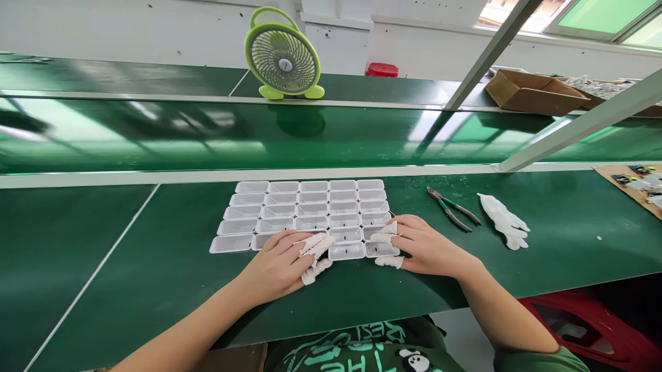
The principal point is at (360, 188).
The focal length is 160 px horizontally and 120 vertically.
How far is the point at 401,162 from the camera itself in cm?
46.8

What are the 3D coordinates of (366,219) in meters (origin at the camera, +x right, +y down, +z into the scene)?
(0.012, 0.087, 0.345)

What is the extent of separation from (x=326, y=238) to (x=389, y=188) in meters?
0.219

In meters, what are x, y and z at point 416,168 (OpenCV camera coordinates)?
(0.153, -0.075, 0.450)

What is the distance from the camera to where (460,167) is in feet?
1.551

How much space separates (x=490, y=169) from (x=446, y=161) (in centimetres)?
13.2

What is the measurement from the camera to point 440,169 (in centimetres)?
45.8

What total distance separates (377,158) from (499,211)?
0.340 metres

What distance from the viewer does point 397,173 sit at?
429 millimetres

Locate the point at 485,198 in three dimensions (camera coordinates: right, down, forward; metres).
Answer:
(0.308, 0.032, 0.399)

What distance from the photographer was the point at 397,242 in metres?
0.224

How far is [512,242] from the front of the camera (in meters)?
0.333

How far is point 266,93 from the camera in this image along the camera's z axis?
56.7 centimetres

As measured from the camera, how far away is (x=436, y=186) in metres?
0.418

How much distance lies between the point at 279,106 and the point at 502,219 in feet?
2.898

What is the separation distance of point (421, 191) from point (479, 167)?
0.231 meters

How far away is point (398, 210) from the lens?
0.360 metres

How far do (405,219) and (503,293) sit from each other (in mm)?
199
